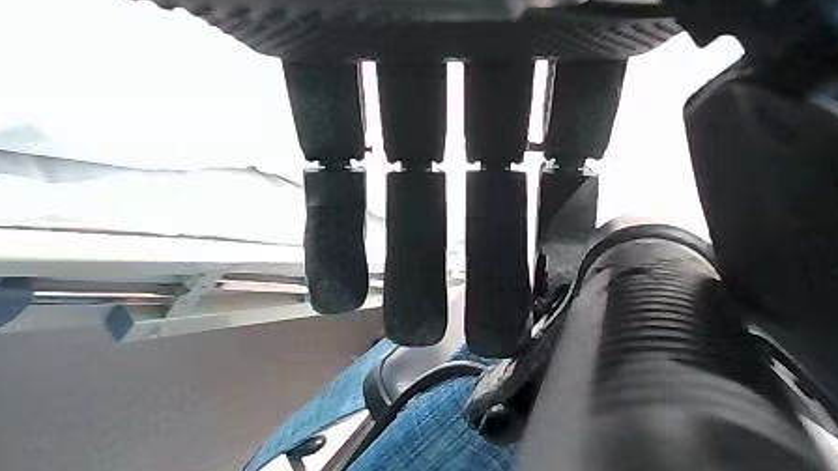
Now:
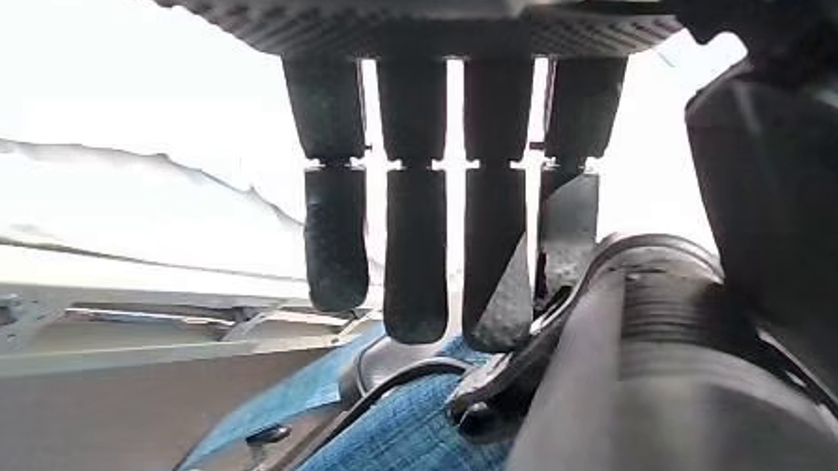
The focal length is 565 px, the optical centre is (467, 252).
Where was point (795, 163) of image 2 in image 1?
on the gripper
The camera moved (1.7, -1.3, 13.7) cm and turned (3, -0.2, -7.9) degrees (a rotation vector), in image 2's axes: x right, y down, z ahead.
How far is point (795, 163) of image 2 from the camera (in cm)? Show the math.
Match in image 1: it moves with the camera, so can't triangulate
Depth by eye ≈ 6.1 cm
